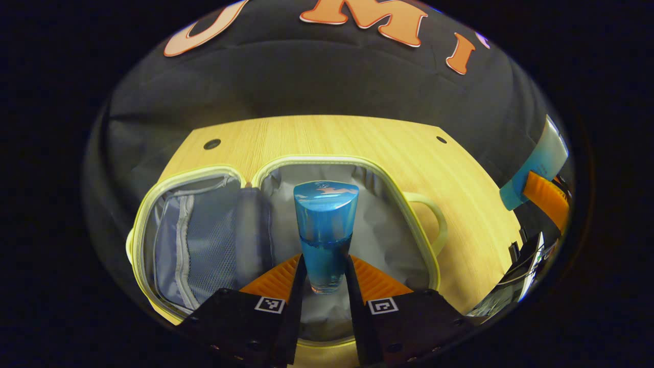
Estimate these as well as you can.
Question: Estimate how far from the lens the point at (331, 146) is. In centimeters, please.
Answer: 40.0 centimeters

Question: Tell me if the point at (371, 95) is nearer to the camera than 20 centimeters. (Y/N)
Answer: N

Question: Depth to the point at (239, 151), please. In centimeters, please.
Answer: 36.2 centimeters

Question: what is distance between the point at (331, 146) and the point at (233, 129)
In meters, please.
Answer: 0.313 meters

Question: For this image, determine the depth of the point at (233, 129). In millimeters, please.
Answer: 416 millimeters

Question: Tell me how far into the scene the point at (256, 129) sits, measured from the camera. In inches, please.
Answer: 16.7 inches

